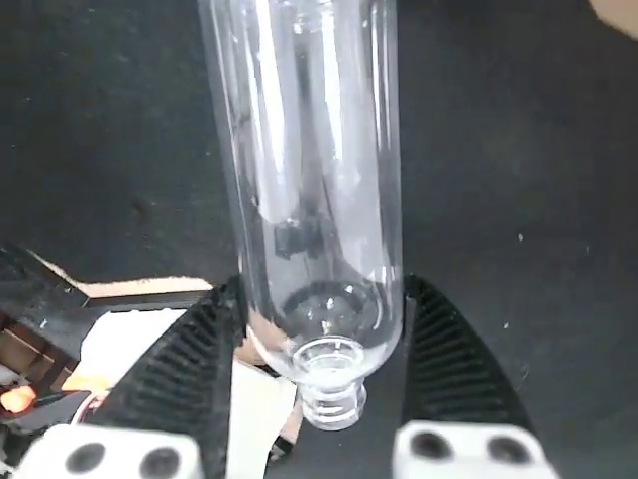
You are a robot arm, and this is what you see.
Taking depth into account, what's the distance between the spot at x=183, y=381 and the spot at x=73, y=127 (m)? Digits only.
0.108
Taking depth into account, what's the distance between the spot at x=59, y=355 and the spot at x=73, y=397 (m)? Digits only.
0.027
Taking depth into account, what's the distance between the spot at x=481, y=396 and the spot at x=442, y=397 (m)? Digits only.
0.007
I'm trying to tell which is farther from the camera, the spot at x=73, y=127 or the spot at x=442, y=397.
spot at x=73, y=127
what is distance of the spot at x=73, y=397 to the camera
Measure in m. Digits only.
0.212
Please report the distance between the lens and the spot at x=183, y=381. Measure in m. Digits only.
0.094
Need the farther of the spot at x=261, y=374 and the spot at x=481, y=396 from the camera.
spot at x=261, y=374
